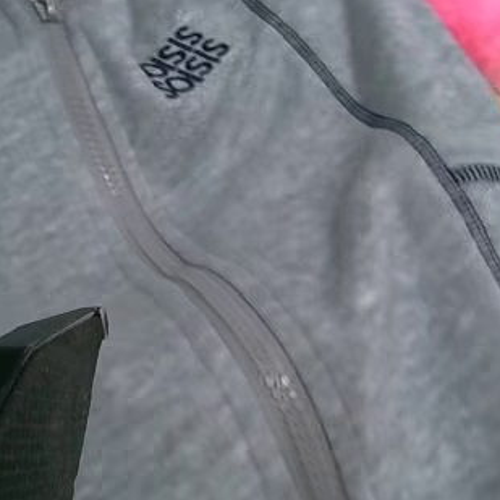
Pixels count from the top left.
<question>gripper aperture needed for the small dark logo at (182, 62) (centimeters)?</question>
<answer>3.0 cm</answer>
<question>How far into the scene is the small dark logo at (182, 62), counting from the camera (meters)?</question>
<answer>0.247 m</answer>
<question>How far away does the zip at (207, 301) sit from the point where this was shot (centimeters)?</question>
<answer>19.2 cm</answer>
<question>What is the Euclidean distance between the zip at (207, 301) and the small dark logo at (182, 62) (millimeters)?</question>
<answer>106 mm</answer>
